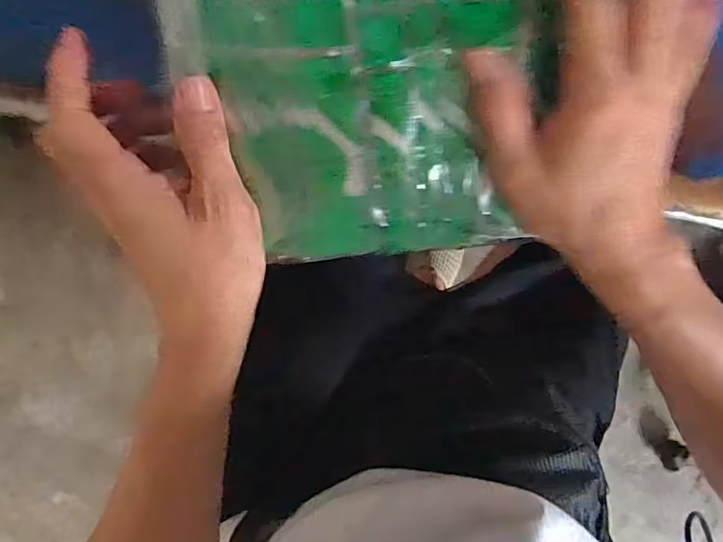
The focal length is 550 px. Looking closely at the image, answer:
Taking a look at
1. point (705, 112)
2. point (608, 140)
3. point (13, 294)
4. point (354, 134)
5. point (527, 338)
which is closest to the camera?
point (608, 140)

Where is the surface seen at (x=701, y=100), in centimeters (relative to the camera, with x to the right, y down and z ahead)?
(22.4, -11.2, 33.3)

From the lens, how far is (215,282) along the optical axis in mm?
272

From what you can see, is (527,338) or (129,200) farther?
(527,338)

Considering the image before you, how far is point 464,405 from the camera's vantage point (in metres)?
0.444

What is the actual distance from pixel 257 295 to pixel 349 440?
201mm

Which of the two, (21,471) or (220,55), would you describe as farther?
(21,471)

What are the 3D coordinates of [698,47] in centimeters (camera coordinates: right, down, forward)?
(17.3, -11.5, 25.9)

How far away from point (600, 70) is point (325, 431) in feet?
1.090

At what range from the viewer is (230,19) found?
9.76 inches

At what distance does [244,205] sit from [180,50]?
0.082 meters

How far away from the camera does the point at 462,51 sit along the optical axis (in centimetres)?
25.1

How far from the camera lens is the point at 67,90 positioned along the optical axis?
0.260m

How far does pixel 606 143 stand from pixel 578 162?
0.015 meters

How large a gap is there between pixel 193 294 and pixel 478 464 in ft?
0.873

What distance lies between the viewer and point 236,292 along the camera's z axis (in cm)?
27.9

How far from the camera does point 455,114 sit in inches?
10.39

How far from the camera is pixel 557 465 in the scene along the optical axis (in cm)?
43.8

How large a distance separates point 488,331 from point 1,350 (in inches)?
38.74

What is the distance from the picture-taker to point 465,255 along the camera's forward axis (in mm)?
1043

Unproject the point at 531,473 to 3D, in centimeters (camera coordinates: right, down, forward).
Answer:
(13.4, 15.8, 42.7)

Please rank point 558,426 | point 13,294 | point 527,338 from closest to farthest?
point 558,426 < point 527,338 < point 13,294

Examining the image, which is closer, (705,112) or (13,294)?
(705,112)
